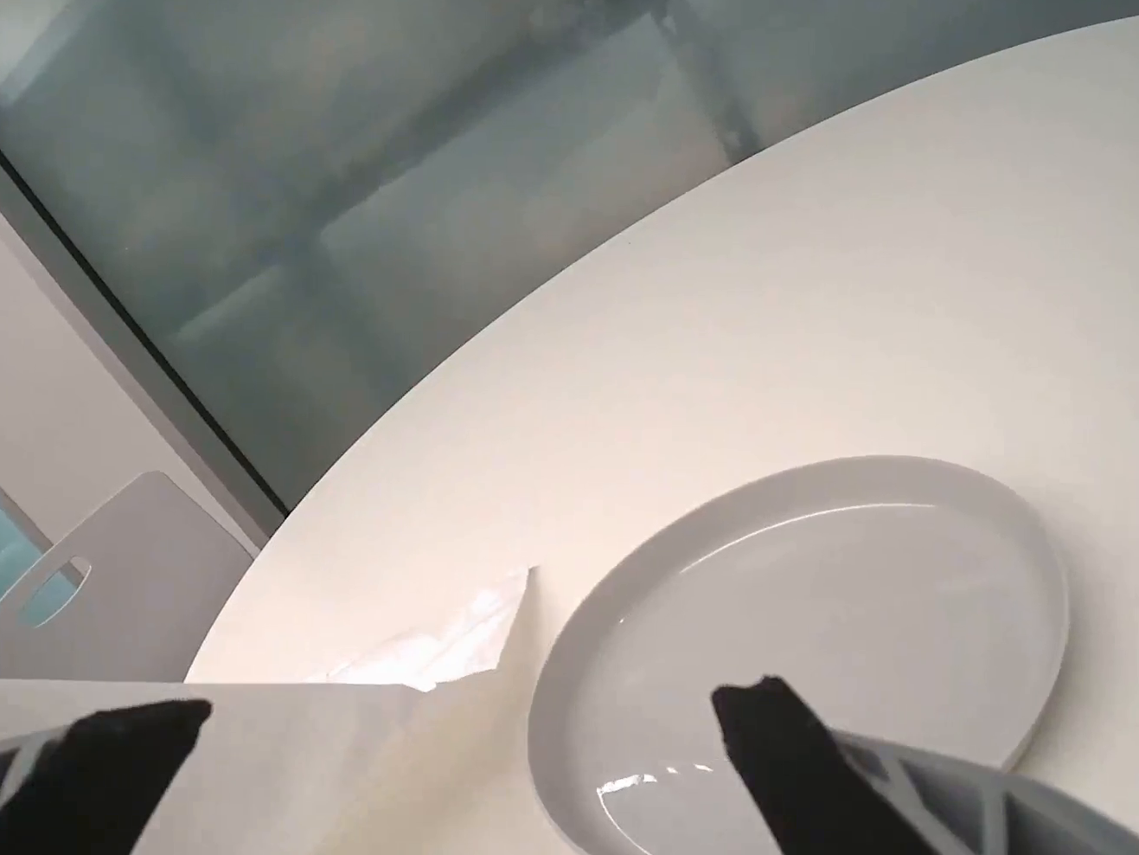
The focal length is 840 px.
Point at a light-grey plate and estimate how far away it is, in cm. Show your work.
Pixel: (891, 585)
Edges: (553, 819), (1040, 522)
Apparent span = sqrt((1040 - 553)^2 + (819 - 522)^2) = 570 px
Physical span ≈ 18.2 cm
Distance from the camera = focal length * physical span / apparent span = 840 * 18.2 / 570 = 26.8 cm
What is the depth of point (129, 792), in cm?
9.6
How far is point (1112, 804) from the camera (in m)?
0.18
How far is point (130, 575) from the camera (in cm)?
114.6
